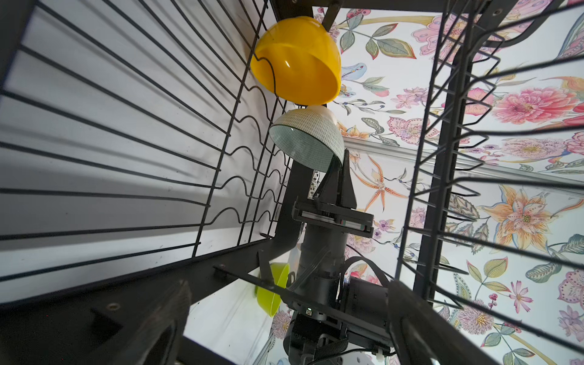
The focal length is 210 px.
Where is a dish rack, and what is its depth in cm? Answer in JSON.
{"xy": [45, 311], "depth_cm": 10.4}
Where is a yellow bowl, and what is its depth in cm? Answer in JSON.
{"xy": [297, 44], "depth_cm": 20.4}
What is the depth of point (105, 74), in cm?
11.1
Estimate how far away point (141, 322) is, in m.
0.068
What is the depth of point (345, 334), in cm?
24.2
